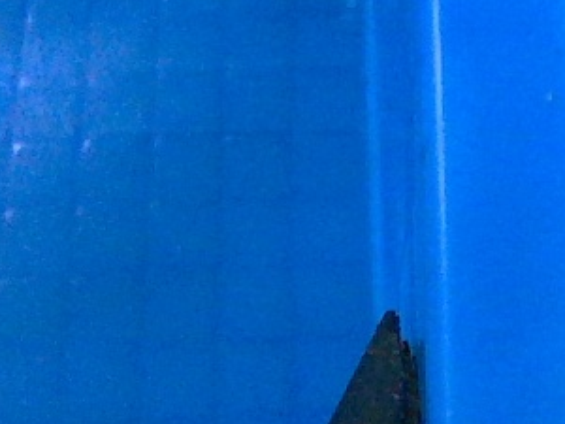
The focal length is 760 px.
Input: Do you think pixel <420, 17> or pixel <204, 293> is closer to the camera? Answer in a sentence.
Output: Pixel <420, 17> is nearer the lens.
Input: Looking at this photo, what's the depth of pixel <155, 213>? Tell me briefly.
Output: About 23.4cm from the camera.
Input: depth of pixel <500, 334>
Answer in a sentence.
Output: That's 6.7cm.
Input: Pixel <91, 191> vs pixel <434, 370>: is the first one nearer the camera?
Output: Nope
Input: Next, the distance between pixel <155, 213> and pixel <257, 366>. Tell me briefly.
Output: Best guess: 5.5cm.
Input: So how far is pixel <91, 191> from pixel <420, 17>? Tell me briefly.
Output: Estimated: 17.9cm.
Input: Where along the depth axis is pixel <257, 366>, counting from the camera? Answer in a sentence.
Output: It's about 22.0cm away.
